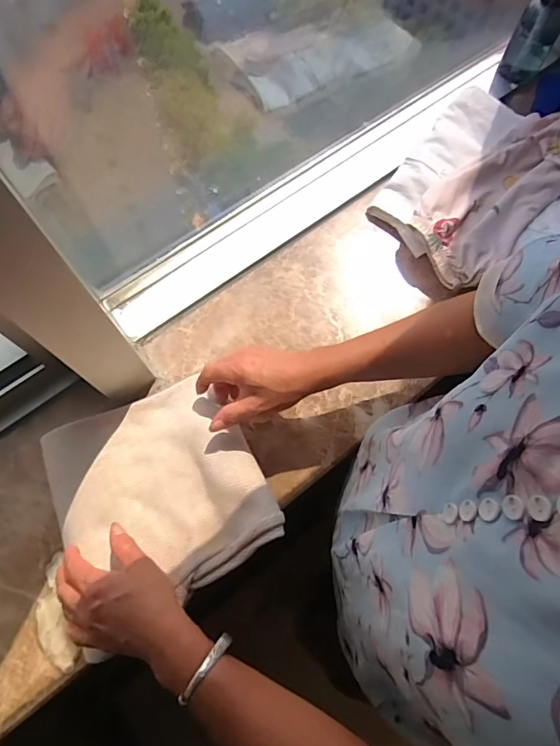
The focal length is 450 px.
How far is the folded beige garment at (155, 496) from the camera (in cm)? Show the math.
Endpoints: (38, 639), (275, 498)
Physical span ≈ 30.7 cm
Span in pixels = √((275 − 38)² + (639 − 498)²) = 276 px
Depth = focal length × physical span / span in pixels = 450 × 30.7 / 276 = 50.1 cm
